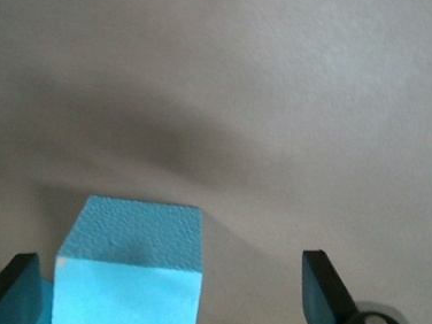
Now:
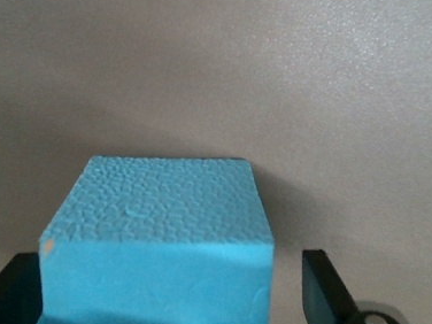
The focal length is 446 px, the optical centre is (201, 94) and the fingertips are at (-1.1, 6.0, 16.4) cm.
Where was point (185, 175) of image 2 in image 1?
[154, 217]
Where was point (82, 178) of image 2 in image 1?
[82, 213]
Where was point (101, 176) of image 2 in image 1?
[96, 212]
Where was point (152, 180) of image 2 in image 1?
[131, 219]
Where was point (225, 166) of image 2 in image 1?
[183, 212]
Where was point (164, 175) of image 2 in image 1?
[140, 215]
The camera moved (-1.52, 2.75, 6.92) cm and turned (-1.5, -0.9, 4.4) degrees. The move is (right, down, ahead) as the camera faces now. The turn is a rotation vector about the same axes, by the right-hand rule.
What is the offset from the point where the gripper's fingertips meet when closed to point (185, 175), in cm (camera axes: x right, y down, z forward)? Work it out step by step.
Same point in image 1: (154, 217)
Lens distortion: small
Without the rotation = (154, 217) rotated by (1.5, 0.9, -4.4) degrees = (170, 207)
Shift in y = 207 - 175 = 32 px
Pixels from centre = 207 - 94 = 113 px
Depth = (focal length * move down - pixels from centre * move ahead) / shift = (446 * 2.75 - 113 * 6.92) / 32 = (1226.5 - 781.96) / 32 = 444.54 / 32 = 13.9 cm
Right of the camera = (x - centre x) * depth / focal length = (185 - 201) * 13.9 / 446 = -0.5 cm
Down from the camera = (y - centre y) * depth / focal length = (175 - 94) * 13.9 / 446 = 2.5 cm
From the fingertips = (right, down, depth) - fingertips = (-0.5, 2.5, 13.9) - (-1.1, 6.0, 16.4) = (0.6, -3.5, -2.5) cm
If I closed now, would that point be between the fingertips? no
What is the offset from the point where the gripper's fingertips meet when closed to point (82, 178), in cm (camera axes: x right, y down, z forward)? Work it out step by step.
Same point in image 1: (82, 213)
Lens distortion: small
Without the rotation = (82, 213) rotated by (1.5, 0.9, -4.4) degrees = (99, 209)
Shift in y = 209 - 178 = 31 px
Pixels from centre = 209 - 94 = 115 px
Depth = (focal length * move down - pixels from centre * move ahead) / shift = (446 * 2.75 - 115 * 6.92) / 31 = (1226.5 - 795.8) / 31 = 430.7 / 31 = 13.9 cm
Right of the camera = (x - centre x) * depth / focal length = (82 - 201) * 13.9 / 446 = -3.7 cm
Down from the camera = (y - centre y) * depth / focal length = (178 - 94) * 13.9 / 446 = 2.6 cm
From the fingertips = (right, down, depth) - fingertips = (-3.7, 2.6, 13.9) - (-1.1, 6.0, 16.4) = (-2.6, -3.4, -2.5) cm
If I closed now, would that point be between the fingertips? no
